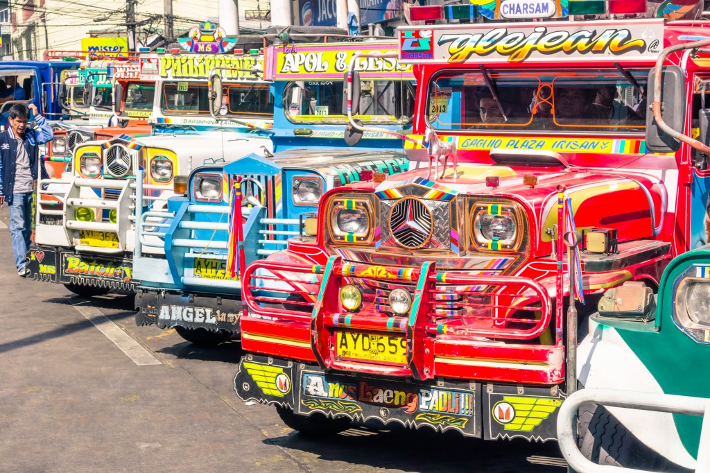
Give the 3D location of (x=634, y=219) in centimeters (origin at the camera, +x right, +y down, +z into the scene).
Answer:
(160, -10, 589)

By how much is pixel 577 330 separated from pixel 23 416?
150 inches

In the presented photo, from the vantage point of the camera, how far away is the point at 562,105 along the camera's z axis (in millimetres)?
6590

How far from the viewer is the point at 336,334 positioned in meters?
5.46

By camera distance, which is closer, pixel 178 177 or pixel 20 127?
pixel 178 177

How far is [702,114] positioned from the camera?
5602mm

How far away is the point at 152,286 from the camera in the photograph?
8.36 metres

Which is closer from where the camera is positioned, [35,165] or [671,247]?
[671,247]

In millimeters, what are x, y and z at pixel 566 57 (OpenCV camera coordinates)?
(1324, -1120, 6445)

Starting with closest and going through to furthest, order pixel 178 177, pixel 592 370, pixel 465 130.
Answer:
pixel 592 370, pixel 465 130, pixel 178 177

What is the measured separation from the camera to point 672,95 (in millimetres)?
5191

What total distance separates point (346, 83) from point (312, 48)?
235cm

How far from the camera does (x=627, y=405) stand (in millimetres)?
3510

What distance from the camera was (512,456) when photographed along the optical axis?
6.15 metres

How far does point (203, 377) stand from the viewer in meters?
7.99

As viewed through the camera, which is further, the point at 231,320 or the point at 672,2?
the point at 231,320

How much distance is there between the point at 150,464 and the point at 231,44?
799 cm

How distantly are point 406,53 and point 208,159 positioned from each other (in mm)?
3358

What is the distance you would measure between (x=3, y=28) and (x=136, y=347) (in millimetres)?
64235

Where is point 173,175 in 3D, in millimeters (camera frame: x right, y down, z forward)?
(-1702, -576, 9648)

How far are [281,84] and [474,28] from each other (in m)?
4.00

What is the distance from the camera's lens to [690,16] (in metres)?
7.08

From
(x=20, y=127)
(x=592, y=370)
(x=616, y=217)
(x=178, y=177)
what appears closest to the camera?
(x=592, y=370)
